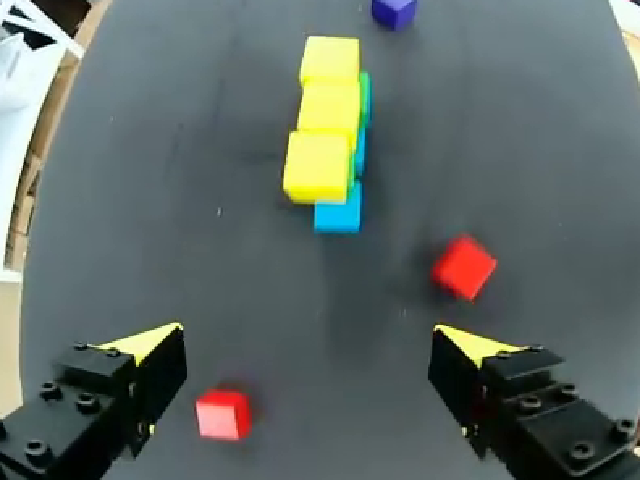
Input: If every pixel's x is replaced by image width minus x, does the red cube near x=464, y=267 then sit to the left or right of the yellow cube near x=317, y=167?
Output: Left.
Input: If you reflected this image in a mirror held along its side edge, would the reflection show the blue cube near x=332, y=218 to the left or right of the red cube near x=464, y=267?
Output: Right.
